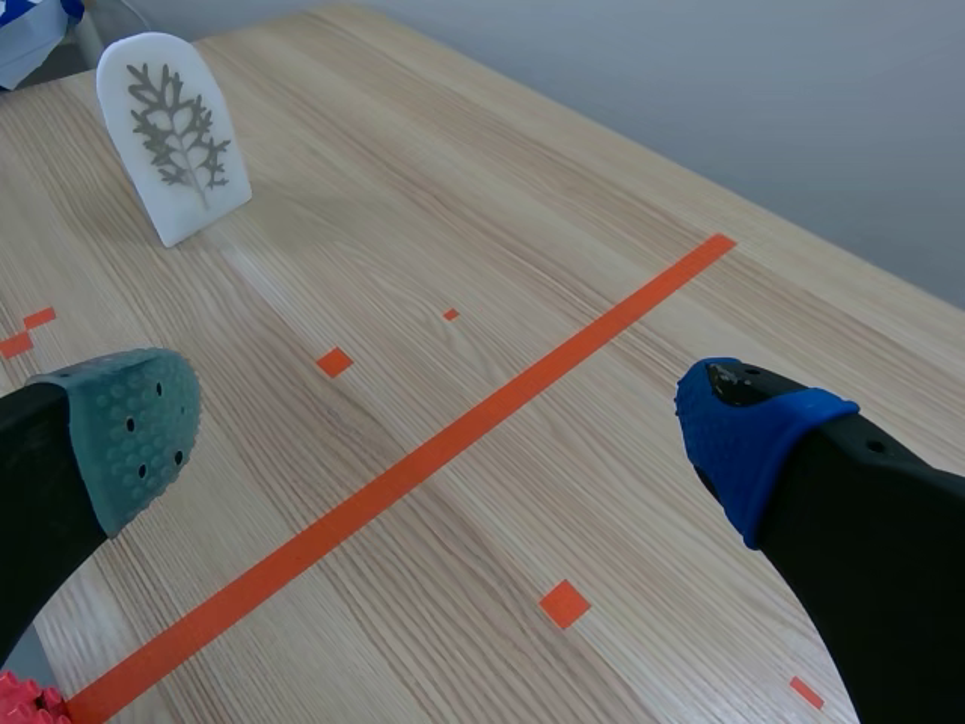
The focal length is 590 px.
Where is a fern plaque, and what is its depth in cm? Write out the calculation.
Position in the image: (175, 138)
Endpoints: (130, 36), (214, 220)
Size in the image = sqrt((214 - 130)**2 + (220 - 36)**2) = 202 px
True size ~ 14.3 cm
Depth = focal length * true size / size in the image = 590 * 14.3 / 202 = 41.8 cm
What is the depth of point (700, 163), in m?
0.900
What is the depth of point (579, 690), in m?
0.279
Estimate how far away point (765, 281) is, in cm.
46.3
